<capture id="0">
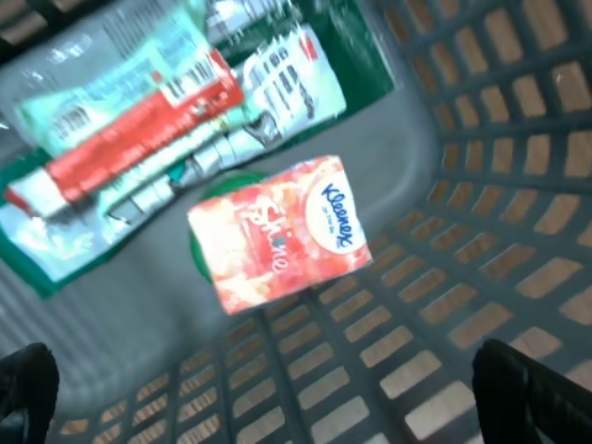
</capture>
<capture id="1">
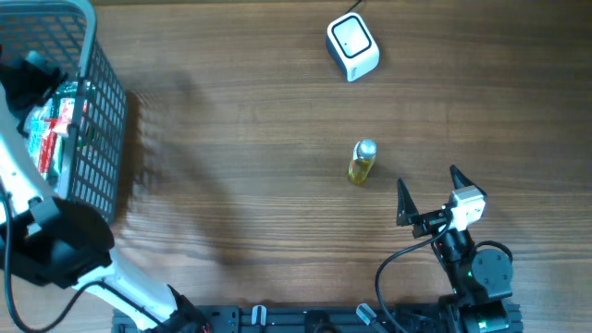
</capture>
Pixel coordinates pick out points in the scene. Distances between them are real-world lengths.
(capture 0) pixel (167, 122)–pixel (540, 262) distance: 20.3 centimeters
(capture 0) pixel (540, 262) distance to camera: 18.6 centimeters
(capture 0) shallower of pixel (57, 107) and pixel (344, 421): pixel (344, 421)
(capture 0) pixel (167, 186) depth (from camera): 25.3 centimeters
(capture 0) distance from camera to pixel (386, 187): 29.8 centimeters
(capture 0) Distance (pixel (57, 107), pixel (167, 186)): 7.7 centimeters
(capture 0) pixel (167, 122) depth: 22.8 centimeters
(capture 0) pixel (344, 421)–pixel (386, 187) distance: 17.4 centimeters
